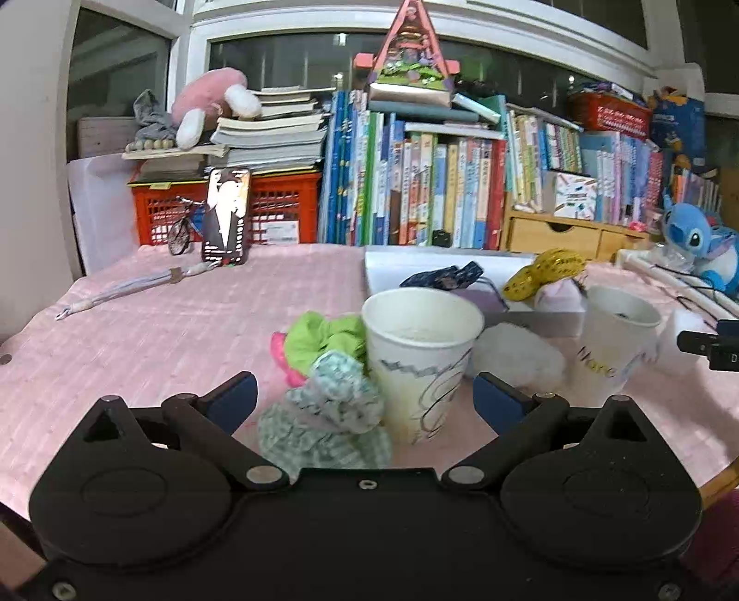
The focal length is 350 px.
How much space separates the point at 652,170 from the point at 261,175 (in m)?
0.92

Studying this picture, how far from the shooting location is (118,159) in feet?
1.61

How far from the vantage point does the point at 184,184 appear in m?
0.53

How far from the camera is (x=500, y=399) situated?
0.354ft

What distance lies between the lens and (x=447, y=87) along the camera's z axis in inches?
24.30

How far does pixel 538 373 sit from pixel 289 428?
0.624ft

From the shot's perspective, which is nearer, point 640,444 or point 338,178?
point 640,444

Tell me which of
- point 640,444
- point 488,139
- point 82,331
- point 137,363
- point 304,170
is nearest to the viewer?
point 640,444

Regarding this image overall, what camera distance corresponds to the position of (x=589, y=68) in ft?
2.15

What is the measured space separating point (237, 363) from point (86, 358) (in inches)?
6.84

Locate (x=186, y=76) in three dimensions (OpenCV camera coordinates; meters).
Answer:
(-0.464, -0.550, 0.669)

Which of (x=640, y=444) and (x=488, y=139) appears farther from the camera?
(x=488, y=139)

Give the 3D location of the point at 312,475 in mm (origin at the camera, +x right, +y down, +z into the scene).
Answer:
(-11, 36, 60)

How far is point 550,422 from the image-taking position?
2.97 inches

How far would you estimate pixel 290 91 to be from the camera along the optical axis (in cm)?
54.2

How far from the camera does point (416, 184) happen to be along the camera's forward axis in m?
0.65

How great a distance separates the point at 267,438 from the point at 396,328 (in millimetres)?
112

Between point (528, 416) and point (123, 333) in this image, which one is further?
point (123, 333)

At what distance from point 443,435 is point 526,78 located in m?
0.98

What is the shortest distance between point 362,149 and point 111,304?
48.6 centimetres

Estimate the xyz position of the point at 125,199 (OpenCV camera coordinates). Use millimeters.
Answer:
(-469, -177, 531)

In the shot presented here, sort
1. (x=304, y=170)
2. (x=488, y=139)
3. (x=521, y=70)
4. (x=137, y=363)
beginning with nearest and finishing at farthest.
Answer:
(x=137, y=363) → (x=304, y=170) → (x=488, y=139) → (x=521, y=70)

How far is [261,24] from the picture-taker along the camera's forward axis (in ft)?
2.06
